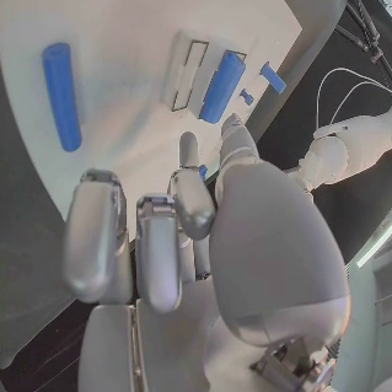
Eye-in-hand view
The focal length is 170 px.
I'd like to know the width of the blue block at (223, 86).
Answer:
about 2.5 cm
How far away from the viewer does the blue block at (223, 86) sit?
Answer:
about 15.2 cm
